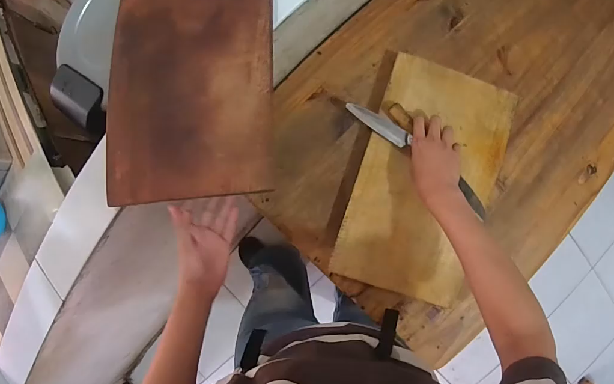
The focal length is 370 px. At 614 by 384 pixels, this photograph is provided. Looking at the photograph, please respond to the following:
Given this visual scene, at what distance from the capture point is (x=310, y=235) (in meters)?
0.66

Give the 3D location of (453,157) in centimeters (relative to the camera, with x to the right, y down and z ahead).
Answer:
(22.0, -5.4, 52.9)

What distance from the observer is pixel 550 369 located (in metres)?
0.27

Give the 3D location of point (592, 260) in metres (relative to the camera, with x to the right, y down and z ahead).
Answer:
(1.270, 0.288, 1.270)

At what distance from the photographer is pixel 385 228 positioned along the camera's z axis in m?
0.61

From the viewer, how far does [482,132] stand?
584 mm

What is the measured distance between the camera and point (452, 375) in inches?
52.91

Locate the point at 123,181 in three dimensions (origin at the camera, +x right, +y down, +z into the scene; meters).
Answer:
(-0.291, -0.021, 0.535)

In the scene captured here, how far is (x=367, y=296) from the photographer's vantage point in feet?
2.14

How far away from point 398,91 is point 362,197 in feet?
0.63

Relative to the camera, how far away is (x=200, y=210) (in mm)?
561

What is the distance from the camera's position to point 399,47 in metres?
0.65

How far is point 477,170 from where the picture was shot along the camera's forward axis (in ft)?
1.93

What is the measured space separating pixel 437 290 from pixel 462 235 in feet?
0.63
